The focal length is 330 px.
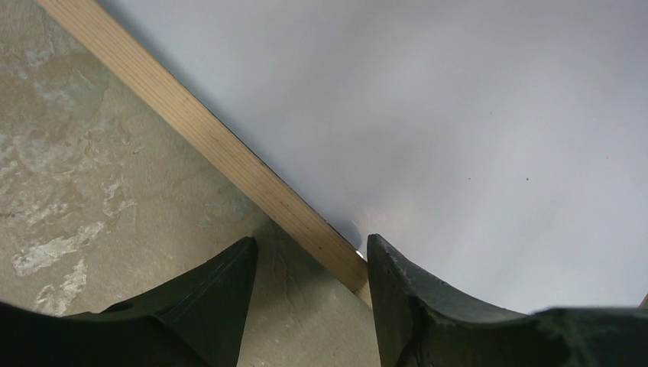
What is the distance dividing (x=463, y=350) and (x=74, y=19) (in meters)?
0.15

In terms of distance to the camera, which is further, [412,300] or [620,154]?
[620,154]

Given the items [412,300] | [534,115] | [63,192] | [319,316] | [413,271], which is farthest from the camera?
[534,115]

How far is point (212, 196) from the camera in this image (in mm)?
144

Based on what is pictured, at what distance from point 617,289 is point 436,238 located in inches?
5.62

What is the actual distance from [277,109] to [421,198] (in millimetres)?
84

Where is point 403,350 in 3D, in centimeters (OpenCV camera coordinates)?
(1.9, 4.2, 8.4)

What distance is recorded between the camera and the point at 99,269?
0.13 meters

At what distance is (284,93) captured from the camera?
147mm

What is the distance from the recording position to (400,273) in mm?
99

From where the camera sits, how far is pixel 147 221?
13.7 centimetres

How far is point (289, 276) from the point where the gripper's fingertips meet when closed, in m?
0.02

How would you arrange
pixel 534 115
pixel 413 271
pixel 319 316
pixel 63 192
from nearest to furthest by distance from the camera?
pixel 413 271, pixel 63 192, pixel 319 316, pixel 534 115

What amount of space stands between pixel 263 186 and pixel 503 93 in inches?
5.62

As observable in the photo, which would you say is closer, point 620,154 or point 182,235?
point 182,235

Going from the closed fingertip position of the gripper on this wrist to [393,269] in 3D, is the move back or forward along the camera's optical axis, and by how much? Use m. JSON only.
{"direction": "back", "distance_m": 0.045}

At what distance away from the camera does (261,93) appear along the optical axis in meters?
0.14

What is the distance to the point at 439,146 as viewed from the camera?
0.560ft

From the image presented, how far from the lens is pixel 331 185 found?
15.5cm

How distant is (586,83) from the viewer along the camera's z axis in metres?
0.20

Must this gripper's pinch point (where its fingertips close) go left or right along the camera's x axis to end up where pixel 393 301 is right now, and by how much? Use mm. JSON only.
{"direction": "right", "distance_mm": 27}

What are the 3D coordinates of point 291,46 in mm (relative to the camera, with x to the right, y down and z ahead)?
(-17, -63, 147)

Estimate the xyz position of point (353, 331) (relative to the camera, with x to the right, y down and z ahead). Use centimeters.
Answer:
(1.2, 7.3, 16.6)

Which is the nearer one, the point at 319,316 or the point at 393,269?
the point at 393,269

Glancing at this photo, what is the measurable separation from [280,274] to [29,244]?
9.9cm

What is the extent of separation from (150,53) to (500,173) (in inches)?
7.16

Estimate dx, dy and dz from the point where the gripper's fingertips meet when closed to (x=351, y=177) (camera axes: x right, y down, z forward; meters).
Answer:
(0.019, -0.030, 0.009)
